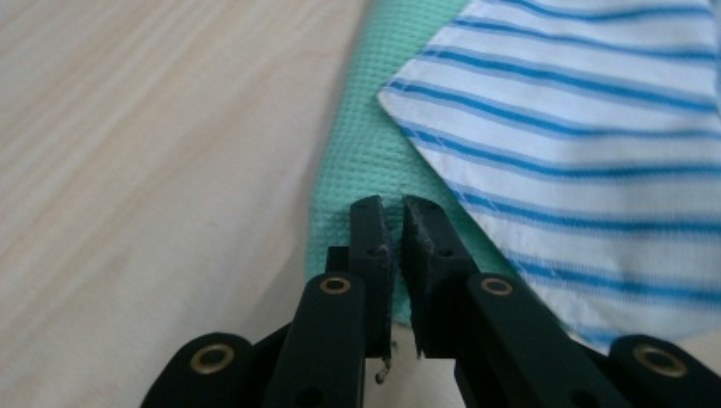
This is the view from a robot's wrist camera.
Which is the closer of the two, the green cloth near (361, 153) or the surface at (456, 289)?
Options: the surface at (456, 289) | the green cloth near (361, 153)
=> the surface at (456, 289)
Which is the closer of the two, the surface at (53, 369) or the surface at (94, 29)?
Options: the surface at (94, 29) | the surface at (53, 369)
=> the surface at (53, 369)
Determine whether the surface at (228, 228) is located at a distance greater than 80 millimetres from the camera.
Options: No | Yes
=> Yes
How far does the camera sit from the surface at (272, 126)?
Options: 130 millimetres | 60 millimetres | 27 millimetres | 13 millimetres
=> 130 millimetres
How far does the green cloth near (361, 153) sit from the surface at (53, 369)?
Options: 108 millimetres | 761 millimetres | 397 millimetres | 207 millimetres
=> 108 millimetres
